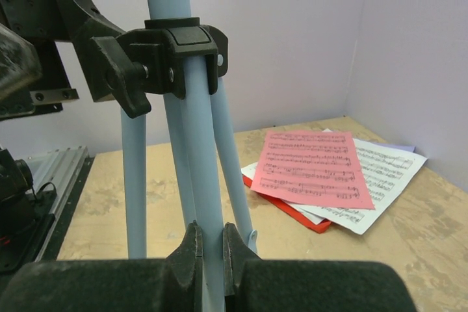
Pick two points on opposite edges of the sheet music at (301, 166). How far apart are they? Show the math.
Real size ≈ 20.7 cm
Edge pixels: (258, 164), (361, 171)
Apparent size = sqrt((361 - 258)^2 + (171 - 164)^2) = 103 px
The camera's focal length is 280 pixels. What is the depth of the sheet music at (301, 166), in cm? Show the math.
Distance from the camera = focal length * real size / apparent size = 280 * 20.7 / 103 = 56.3 cm
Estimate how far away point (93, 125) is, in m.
0.72
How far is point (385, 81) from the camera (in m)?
0.65
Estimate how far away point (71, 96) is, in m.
0.22
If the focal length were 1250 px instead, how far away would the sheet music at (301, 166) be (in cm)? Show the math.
Distance from the camera = focal length * real size / apparent size = 1250 * 20.7 / 103 = 251.2 cm
